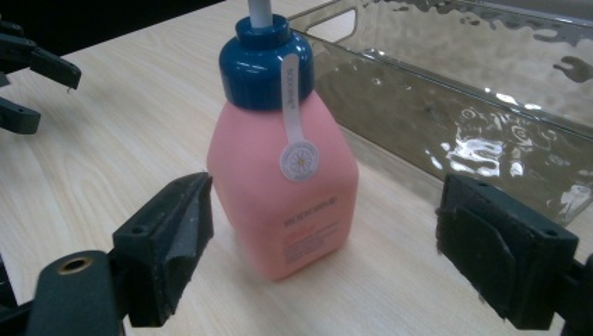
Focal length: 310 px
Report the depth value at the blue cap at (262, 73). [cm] 11.0
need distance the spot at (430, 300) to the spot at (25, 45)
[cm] 38.9
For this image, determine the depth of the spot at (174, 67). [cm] 39.5
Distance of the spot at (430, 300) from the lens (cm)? 17.5
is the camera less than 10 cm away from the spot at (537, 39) no
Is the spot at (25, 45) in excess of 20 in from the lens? no
